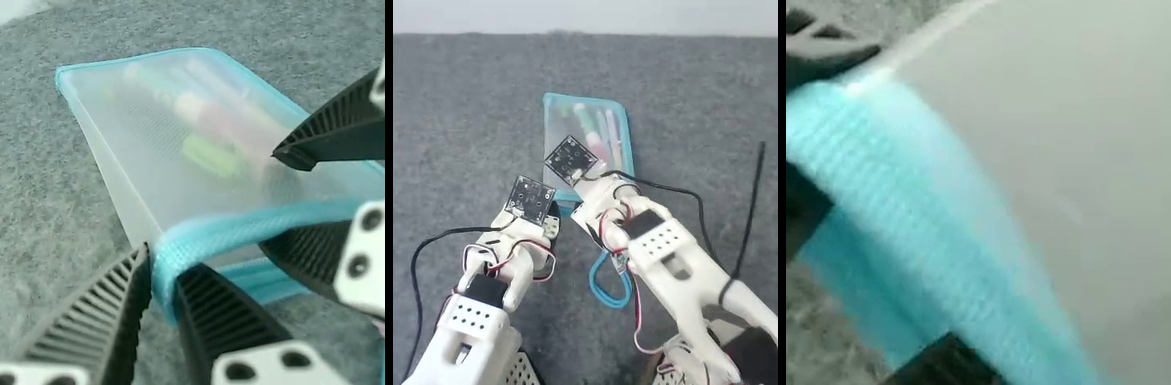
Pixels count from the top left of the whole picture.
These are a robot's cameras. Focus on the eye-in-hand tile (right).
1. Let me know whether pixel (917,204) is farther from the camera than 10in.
no
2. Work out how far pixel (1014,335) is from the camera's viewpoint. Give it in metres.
0.12m
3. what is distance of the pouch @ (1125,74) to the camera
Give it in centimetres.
18cm
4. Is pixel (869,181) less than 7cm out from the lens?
no
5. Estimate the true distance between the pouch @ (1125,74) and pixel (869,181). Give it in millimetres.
78mm
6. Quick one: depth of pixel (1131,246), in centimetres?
17cm
